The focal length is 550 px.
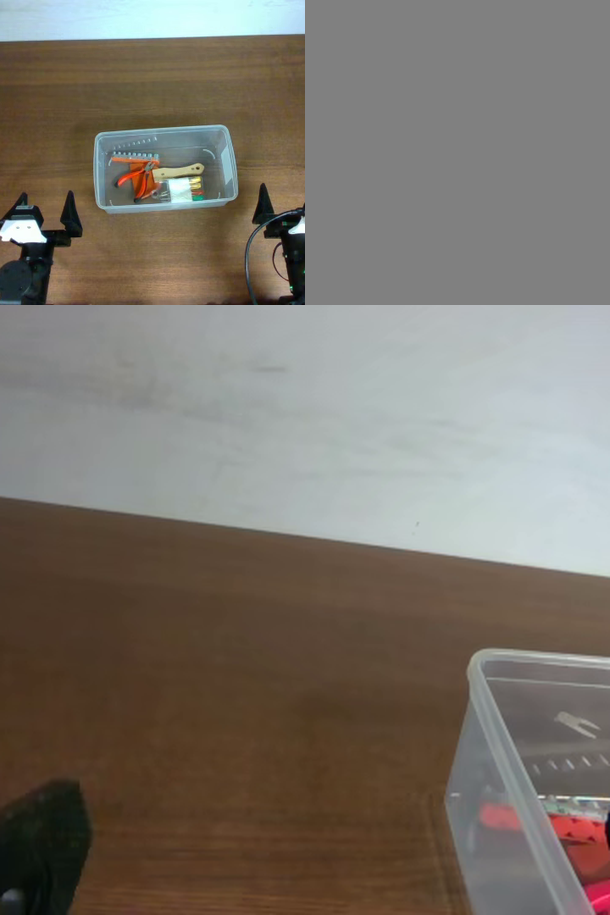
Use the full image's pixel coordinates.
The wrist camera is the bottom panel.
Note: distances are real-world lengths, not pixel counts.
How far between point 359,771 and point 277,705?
7.5 cm

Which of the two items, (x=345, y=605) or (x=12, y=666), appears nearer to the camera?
(x=12, y=666)

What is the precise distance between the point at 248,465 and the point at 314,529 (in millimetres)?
100

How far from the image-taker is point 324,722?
0.364 meters

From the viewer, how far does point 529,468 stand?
1.911ft

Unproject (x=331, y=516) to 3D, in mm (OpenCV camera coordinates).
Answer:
(30, -105, 615)

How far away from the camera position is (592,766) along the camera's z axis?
0.325 meters

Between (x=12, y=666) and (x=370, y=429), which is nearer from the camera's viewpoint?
(x=12, y=666)

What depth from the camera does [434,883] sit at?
0.270m

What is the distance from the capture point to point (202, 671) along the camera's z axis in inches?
15.59

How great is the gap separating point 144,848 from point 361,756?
0.134 meters

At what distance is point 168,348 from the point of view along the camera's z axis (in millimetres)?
536

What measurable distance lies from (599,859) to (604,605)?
355 mm

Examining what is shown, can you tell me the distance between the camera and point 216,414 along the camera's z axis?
56.4cm

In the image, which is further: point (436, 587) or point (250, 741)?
point (436, 587)

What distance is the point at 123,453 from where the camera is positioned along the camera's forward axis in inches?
23.09

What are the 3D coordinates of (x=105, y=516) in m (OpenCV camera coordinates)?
(-0.211, -0.100, 0.606)
